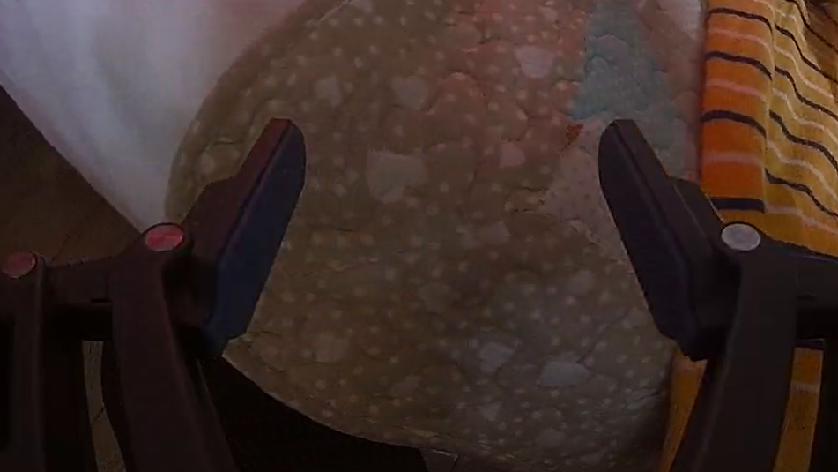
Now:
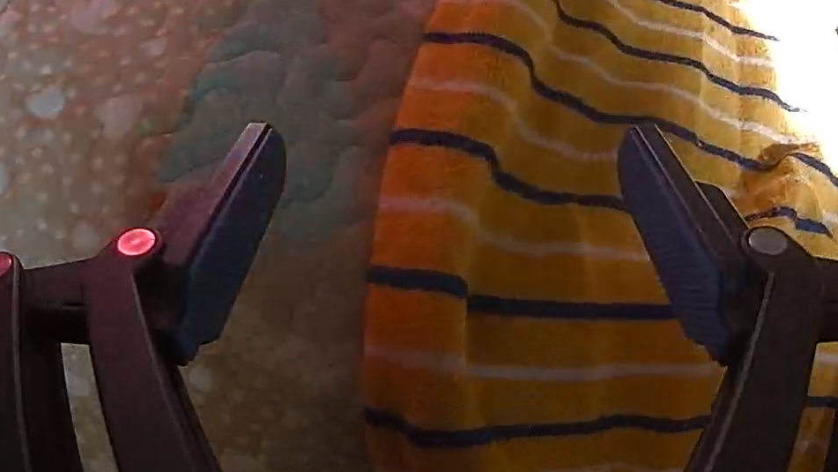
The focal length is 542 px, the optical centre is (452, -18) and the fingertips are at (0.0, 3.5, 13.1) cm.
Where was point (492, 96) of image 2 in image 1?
[763, 101]
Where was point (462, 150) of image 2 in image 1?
[755, 128]
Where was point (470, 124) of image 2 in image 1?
[755, 114]
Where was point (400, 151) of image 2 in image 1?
[716, 124]
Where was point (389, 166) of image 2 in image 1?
[708, 133]
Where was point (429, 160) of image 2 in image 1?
[740, 130]
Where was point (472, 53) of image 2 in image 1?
[749, 71]
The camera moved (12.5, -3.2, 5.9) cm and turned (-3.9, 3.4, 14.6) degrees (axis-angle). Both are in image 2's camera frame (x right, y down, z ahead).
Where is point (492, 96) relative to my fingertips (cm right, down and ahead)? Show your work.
In image 1: (763, 101)
Lens distortion: too large to triangulate
Depth by eye ≈ 16.8 cm
Right of the camera = (x - centre x) × depth / focal length = (492 - 452) × 16.8 / 542 = 1.2 cm
Down from the camera = (y - centre y) × depth / focal length = (96 - (-18)) × 16.8 / 542 = 3.5 cm
Offset = (right, down, depth) - fingertips = (1.2, 3.5, 16.8) - (0.0, 3.5, 13.1) = (1.2, 0.0, 3.7) cm
Is that point where the fingertips would close? no
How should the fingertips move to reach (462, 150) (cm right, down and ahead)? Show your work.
In image 1: (755, 128)
Lens distortion: too large to triangulate
Depth by eye ≈ 15.1 cm
Right of the camera = (x - centre x) × depth / focal length = (462 - 452) × 15.1 / 542 = 0.3 cm
Down from the camera = (y - centre y) × depth / focal length = (150 - (-18)) × 15.1 / 542 = 4.7 cm
Offset = (right, down, depth) - fingertips = (0.3, 4.7, 15.1) - (0.0, 3.5, 13.1) = (0.3, 1.2, 2.0) cm
Is that point where the fingertips would close? no
